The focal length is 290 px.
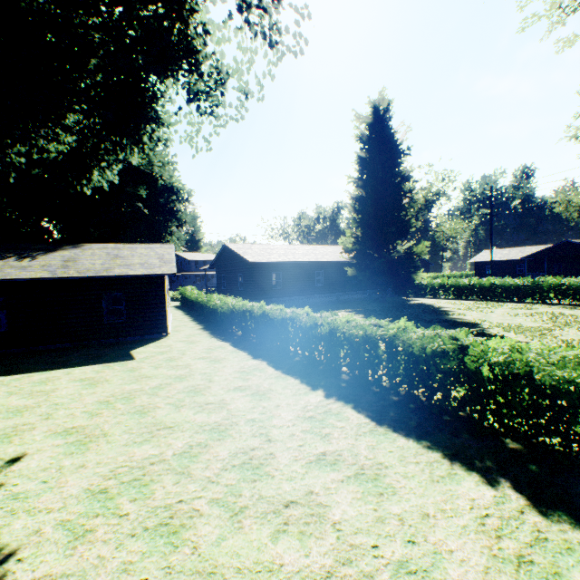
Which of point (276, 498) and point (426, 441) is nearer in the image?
point (276, 498)

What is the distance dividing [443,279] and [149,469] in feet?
110

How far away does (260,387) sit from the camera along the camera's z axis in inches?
334

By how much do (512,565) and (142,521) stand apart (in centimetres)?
449

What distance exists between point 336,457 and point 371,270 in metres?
26.8

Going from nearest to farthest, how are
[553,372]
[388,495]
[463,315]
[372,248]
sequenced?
[388,495] < [553,372] < [463,315] < [372,248]

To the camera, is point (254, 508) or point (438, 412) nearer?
point (254, 508)

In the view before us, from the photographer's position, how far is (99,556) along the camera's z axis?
345cm

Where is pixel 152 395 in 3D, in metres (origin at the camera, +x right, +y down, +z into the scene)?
(-3.89, 2.99, 8.21)

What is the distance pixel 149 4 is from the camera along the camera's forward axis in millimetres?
11219

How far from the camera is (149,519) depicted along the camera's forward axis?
3.95 meters

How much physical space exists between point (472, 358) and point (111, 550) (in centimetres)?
625

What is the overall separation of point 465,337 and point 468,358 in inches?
19.2

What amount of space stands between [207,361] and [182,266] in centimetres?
6678

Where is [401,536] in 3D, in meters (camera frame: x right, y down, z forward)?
(1.36, 3.02, 3.55)

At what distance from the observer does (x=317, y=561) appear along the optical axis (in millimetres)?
3287

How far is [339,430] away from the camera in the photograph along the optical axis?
5988 millimetres

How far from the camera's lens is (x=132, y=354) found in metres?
12.9

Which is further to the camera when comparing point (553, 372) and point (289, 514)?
point (553, 372)

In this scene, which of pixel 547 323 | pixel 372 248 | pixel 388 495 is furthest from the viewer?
pixel 372 248

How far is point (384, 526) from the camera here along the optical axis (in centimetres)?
370

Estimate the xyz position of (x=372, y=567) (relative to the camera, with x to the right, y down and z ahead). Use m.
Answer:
(0.91, 3.06, 3.19)

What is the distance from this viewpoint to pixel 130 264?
16141 mm
